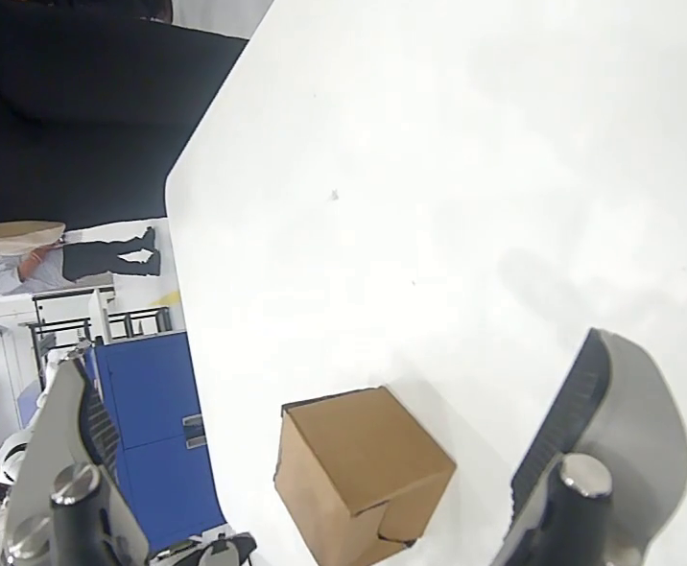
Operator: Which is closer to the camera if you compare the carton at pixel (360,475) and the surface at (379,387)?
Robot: The carton at pixel (360,475) is in front.
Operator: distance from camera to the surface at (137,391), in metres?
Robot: 1.303 m or so.
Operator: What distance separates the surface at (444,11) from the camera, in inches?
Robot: It's roughly 10.0 in from the lens.
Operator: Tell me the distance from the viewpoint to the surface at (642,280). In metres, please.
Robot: That's 0.187 m.
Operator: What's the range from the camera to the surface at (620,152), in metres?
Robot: 0.190 m.
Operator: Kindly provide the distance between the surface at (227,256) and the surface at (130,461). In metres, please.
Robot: Estimated: 1.008 m.
